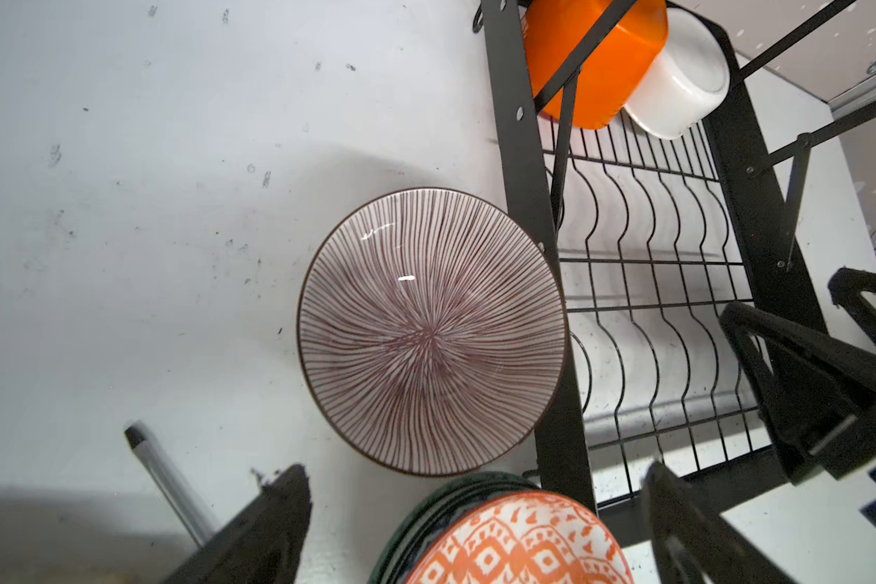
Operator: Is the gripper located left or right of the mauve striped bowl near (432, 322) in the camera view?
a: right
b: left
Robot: a: right
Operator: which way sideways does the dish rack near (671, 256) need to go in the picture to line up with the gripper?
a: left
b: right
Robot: a: left
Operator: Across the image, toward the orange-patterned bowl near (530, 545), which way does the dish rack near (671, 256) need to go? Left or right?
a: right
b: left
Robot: b: left
